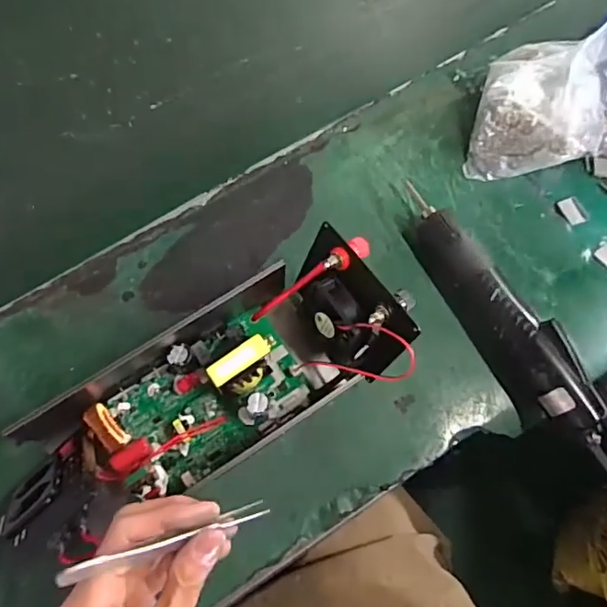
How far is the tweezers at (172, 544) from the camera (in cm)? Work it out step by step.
Edge pixels: (55, 583), (269, 509)
Real size across the line of sight ~ 12.2 cm
Size in the image = sqrt((269 - 55)**2 + (583 - 509)**2) = 226 px
Focal length ~ 530 px
Depth = focal length * real size / size in the image = 530 * 12.2 / 226 = 28.6 cm
